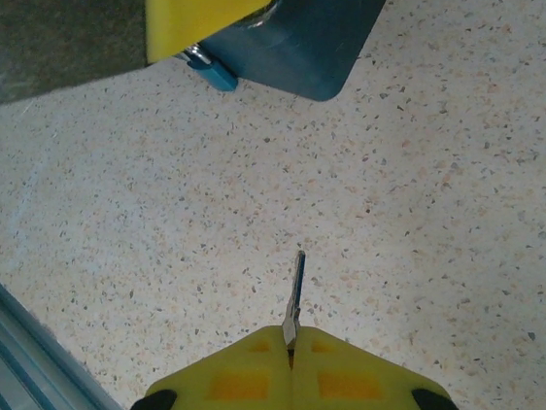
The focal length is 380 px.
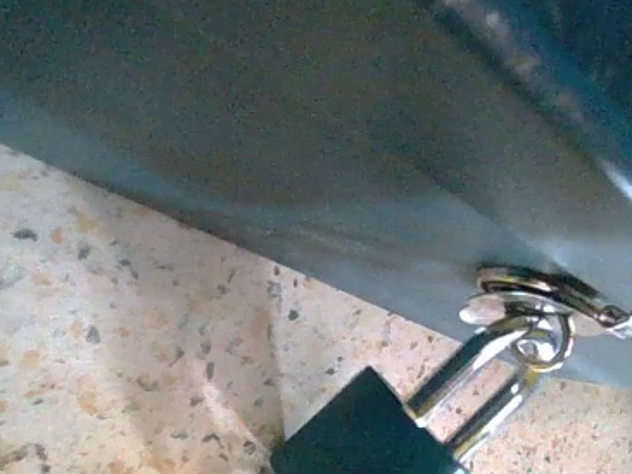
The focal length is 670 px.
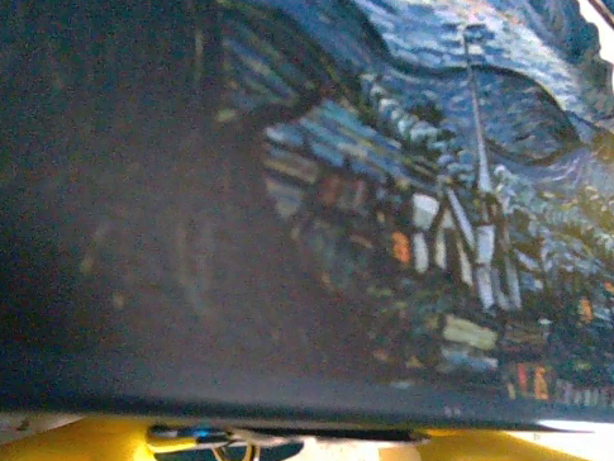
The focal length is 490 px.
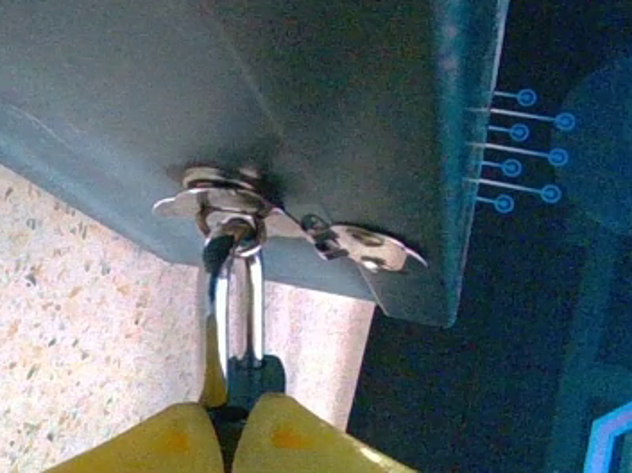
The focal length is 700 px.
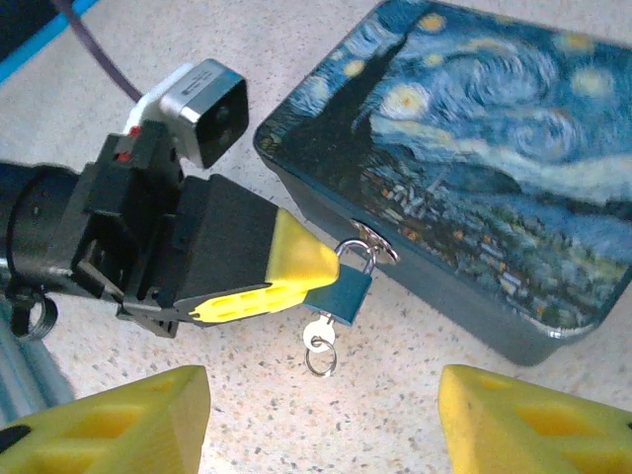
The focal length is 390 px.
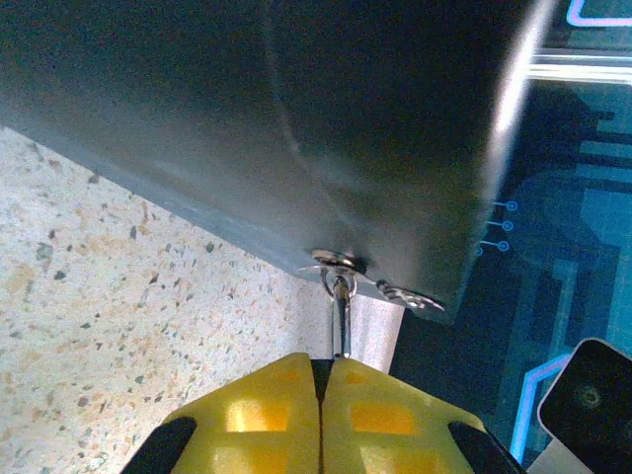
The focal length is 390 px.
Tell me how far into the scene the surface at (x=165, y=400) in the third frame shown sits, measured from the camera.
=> 4.4 cm
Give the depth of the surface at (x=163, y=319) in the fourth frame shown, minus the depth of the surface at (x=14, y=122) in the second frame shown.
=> 12.8 cm
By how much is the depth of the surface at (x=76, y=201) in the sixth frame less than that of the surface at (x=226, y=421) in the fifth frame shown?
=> 14.1 cm
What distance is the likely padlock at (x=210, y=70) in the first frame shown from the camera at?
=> 22.3 cm
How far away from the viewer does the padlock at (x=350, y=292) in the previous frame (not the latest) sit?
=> 17.5 cm
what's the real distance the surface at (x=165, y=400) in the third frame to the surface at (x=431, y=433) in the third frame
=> 4.6 cm
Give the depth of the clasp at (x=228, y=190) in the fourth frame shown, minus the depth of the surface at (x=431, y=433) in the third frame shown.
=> 2.2 cm
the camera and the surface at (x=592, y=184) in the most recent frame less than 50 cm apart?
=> Nope
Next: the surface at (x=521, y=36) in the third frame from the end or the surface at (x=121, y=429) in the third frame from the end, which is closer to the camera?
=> The surface at (x=121, y=429) in the third frame from the end
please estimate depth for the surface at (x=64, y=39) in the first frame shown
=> 7.2 cm
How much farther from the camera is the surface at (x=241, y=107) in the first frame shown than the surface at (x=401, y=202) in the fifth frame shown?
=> 7.9 cm
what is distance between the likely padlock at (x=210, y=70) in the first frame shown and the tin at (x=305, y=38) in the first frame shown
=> 7.5 cm
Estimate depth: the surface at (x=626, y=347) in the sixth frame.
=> 57.1 cm
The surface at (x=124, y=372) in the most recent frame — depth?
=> 9.8 cm
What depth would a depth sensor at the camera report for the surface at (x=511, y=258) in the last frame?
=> 65.1 cm
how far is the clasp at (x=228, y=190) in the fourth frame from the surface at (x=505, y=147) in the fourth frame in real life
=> 65.6 cm
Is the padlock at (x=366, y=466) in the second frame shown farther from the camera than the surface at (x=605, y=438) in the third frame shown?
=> Nope
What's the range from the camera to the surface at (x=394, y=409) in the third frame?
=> 5.8 cm
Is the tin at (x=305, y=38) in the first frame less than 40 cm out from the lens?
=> Yep
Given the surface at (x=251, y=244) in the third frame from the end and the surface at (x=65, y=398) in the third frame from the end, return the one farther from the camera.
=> The surface at (x=65, y=398) in the third frame from the end
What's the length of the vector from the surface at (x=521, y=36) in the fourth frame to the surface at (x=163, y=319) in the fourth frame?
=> 62.7 cm
